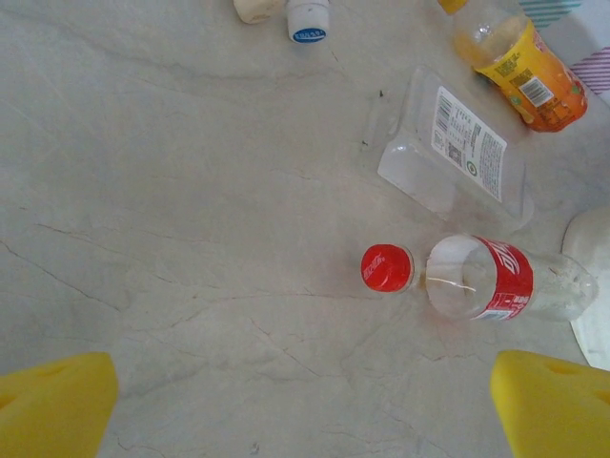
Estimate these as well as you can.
Swinging the camera right or left: which one points it more away from the orange bottle at [497, 38]?
Answer:
left
If the red cap at [386, 267] were pushed sideways until it fit snugly against the red label at [511, 298], which way would it travel in the photo, left or right?
Answer:
right
Numbering the items starting from the image's right edge, which gets number 1, the yellow-and-orange label at [540, 88] or the white cap at [308, 14]?
Answer:
the yellow-and-orange label
Looking from the bottom of the picture upward, is the red cap at [386, 267] seen earlier than the white cap at [308, 14]?
Answer:
yes
If the orange bottle at [497, 38] and the red cap at [386, 267] swapped places, would the orange bottle at [497, 38] look bigger to the camera afterward?
Answer:
yes
Keeping the orange bottle at [497, 38] visible while masking the white cap at [308, 14], from which side of the image should a card slide in: left or right?
Answer:
left
